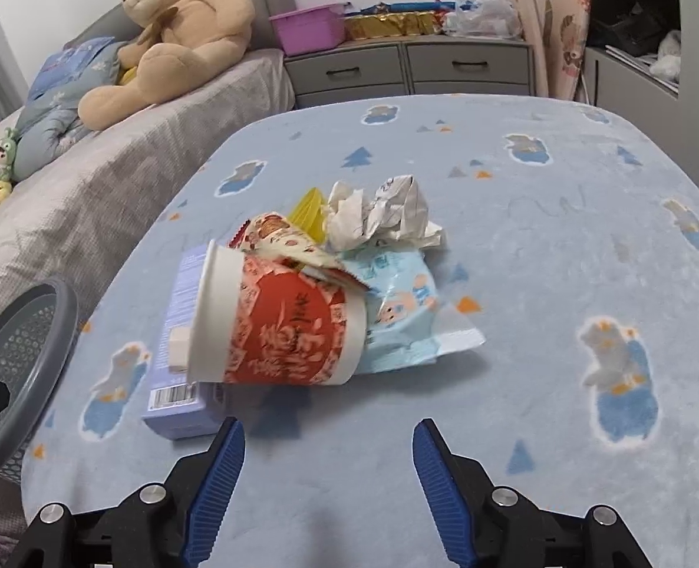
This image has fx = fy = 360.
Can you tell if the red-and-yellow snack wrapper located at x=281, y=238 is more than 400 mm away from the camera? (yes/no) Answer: no
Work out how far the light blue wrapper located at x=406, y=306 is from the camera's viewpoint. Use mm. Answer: 186 mm
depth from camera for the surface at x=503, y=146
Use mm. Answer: 376 mm
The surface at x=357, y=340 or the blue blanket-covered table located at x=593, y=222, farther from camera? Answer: the blue blanket-covered table located at x=593, y=222
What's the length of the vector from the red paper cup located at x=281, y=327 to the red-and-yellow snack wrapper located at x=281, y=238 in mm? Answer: 58 mm
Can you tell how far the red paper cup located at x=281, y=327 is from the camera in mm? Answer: 155 mm
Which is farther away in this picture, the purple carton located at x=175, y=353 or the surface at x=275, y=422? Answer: the surface at x=275, y=422
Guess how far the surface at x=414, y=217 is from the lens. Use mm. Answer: 209 mm
